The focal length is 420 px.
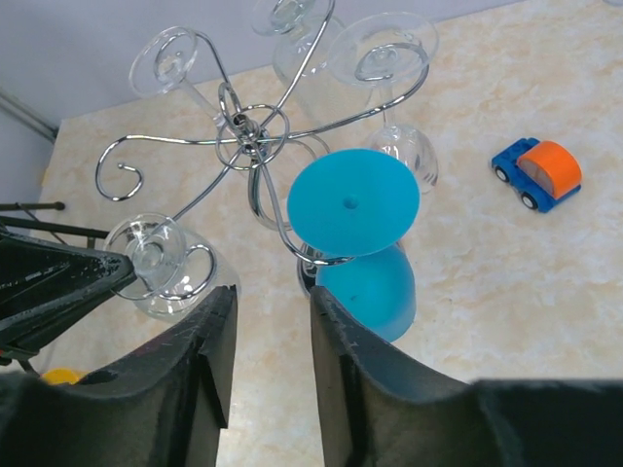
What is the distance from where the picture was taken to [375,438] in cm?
6.1

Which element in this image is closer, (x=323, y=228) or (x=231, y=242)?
(x=323, y=228)

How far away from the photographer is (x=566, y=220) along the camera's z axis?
52.6 cm

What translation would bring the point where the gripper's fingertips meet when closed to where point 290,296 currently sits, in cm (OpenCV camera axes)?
(-1.6, 6.8, 45.0)

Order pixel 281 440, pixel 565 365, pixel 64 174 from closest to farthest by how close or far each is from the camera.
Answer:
pixel 565 365
pixel 281 440
pixel 64 174

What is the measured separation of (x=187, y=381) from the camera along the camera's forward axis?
0.078 m

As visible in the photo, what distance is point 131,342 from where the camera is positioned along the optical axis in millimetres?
651

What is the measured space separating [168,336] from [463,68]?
2.197 ft

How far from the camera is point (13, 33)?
70.5 centimetres

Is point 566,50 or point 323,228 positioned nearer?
point 323,228

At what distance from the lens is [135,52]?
75.1 centimetres

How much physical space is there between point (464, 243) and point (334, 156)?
34.8 centimetres

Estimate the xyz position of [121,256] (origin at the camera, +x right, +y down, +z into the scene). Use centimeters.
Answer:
(-11.5, 1.4, 24.6)

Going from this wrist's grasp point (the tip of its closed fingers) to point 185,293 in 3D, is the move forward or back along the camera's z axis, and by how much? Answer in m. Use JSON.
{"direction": "forward", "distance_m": 0.119}

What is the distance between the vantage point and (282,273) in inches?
24.20

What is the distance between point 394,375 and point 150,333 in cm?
64.6

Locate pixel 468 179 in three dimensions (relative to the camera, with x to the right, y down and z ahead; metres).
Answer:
(0.211, -0.073, 0.583)

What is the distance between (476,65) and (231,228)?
44.7 cm

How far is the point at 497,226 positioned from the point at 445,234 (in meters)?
0.064

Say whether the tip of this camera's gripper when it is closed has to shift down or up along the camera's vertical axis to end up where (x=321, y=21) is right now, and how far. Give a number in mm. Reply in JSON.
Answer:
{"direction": "up", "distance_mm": 174}

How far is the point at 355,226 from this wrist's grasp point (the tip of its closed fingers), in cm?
10.0

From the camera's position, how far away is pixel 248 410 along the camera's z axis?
557 mm

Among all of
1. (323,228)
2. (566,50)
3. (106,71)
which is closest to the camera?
(323,228)

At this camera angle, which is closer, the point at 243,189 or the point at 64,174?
the point at 243,189

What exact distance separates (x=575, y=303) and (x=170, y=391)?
1.748 feet

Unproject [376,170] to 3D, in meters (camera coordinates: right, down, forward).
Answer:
(0.038, -0.037, 0.253)

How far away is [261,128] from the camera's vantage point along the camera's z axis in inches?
11.75
